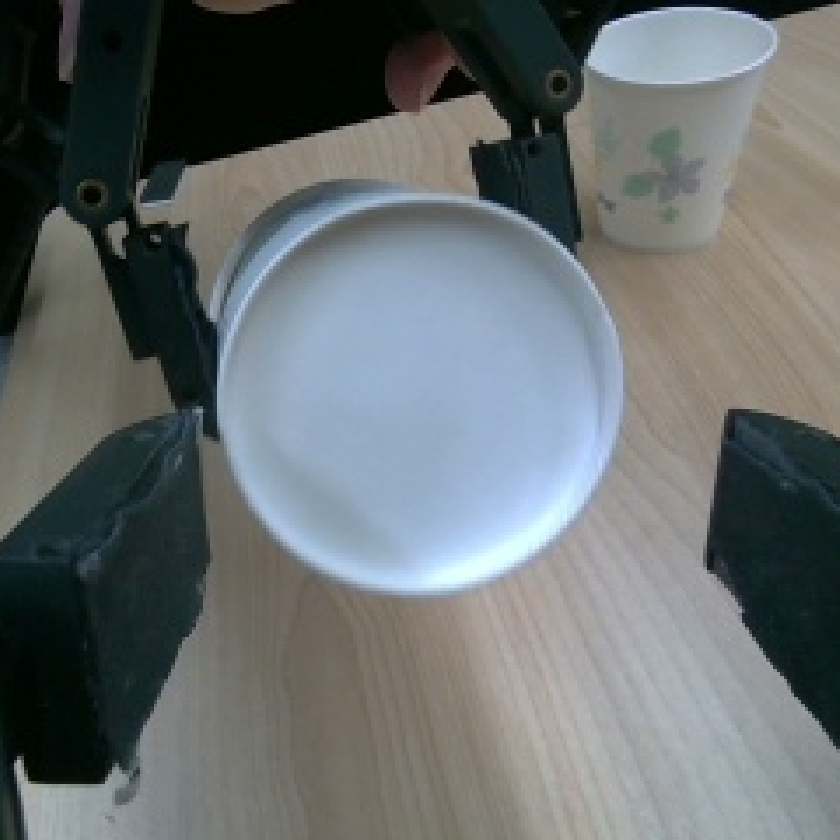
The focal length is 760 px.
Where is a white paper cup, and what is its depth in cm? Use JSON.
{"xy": [421, 386], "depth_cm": 10.6}
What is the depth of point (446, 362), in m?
0.105
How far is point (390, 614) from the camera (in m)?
0.233
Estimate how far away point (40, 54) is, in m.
0.122
